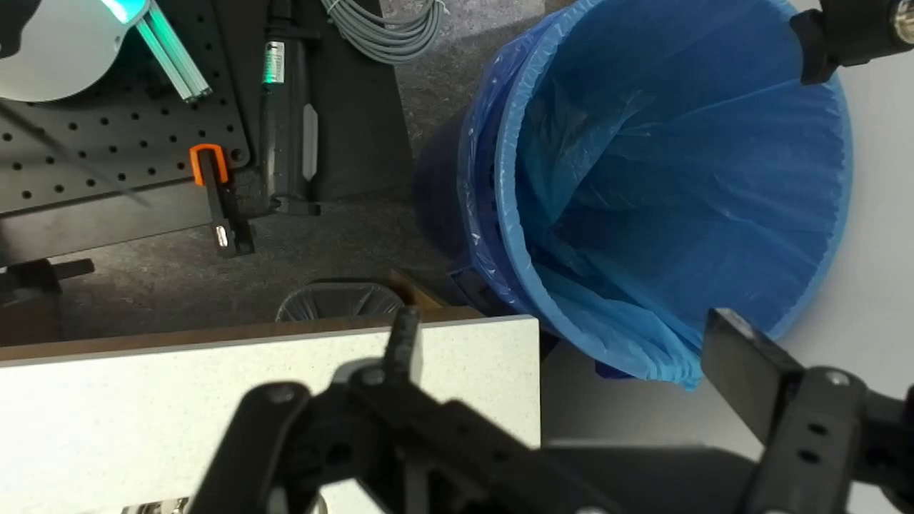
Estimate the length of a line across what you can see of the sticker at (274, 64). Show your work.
True span: about 4.0 cm
Edge pixels: (273, 84), (277, 41)
Span in the image = sqrt((277 - 273)^2 + (84 - 41)^2) = 43 px
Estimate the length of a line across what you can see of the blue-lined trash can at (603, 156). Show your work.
True span: about 57.6 cm
Edge pixels: (467, 117), (844, 225)
Span in the image = sqrt((844 - 467)^2 + (225 - 117)^2) = 392 px
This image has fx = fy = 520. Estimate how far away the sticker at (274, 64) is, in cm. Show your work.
Depth = focal length * true span / span in the image = 520 * 4.0 / 43 = 48.4 cm
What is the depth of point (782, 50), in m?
0.761
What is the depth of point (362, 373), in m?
0.117
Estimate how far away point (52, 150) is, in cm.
46.7
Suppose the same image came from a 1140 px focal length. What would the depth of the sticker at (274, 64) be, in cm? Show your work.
Depth = focal length * true span / span in the image = 1140 * 4.0 / 43 = 106.0 cm
